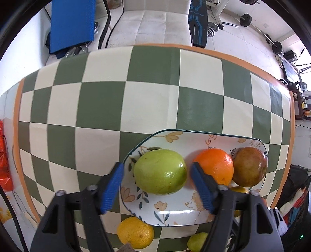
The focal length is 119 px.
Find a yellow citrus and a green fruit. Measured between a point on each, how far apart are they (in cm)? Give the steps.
Yellow citrus: pixel (135, 233), depth ~ 12.8 cm
Green fruit: pixel (160, 171), depth ~ 11.1 cm
Gap across the image ~ 11.7 cm
Depth gap = 12.8 - 11.1 = 1.7 cm
Distance = sqrt(gap across the image**2 + depth gap**2) = sqrt(11.7**2 + 1.7**2) = 11.8 cm
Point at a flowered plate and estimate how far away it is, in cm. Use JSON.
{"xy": [175, 213], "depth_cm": 16.6}
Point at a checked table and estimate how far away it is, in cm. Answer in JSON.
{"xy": [97, 107], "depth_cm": 16.4}
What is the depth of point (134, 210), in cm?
14.8
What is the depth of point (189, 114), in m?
0.172
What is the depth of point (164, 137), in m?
0.149
